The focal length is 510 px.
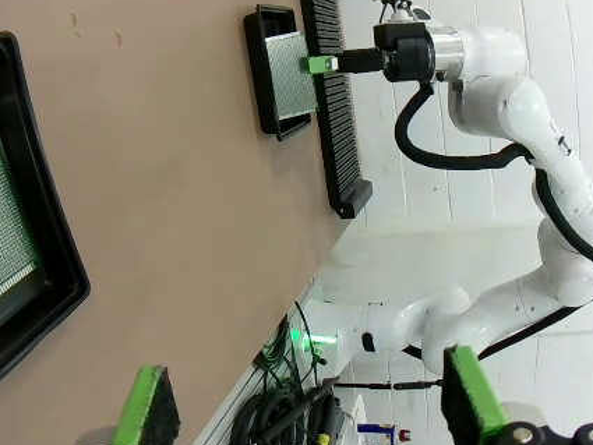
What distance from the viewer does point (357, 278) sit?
2.272 metres

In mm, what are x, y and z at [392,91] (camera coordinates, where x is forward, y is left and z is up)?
(2022, -397, 545)

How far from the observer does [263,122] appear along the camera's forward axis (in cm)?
68.4

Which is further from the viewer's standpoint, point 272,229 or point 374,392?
point 374,392

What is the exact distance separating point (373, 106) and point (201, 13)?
5.288 feet

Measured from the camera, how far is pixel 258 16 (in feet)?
2.045

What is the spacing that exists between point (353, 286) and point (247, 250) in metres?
1.695

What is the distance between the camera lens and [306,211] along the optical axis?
2.752ft

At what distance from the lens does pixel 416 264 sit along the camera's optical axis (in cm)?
215.5

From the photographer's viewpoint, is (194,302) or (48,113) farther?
(194,302)

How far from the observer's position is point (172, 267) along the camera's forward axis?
48.3cm

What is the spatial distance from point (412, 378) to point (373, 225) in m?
0.756

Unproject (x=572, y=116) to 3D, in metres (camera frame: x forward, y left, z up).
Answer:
(1.795, -1.112, 0.426)

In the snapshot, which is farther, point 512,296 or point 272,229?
point 512,296

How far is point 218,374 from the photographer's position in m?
0.549

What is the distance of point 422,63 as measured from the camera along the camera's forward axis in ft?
2.219

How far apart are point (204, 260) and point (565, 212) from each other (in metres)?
0.519

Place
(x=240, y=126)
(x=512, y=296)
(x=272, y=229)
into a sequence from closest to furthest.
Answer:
(x=240, y=126), (x=272, y=229), (x=512, y=296)

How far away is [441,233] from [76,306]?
1.932 metres

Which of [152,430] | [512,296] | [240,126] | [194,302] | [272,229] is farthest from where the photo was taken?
[512,296]

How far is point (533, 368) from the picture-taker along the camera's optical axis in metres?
2.146

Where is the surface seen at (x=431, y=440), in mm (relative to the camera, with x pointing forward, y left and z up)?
(2375, -686, -1127)

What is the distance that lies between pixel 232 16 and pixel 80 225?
37.2 centimetres
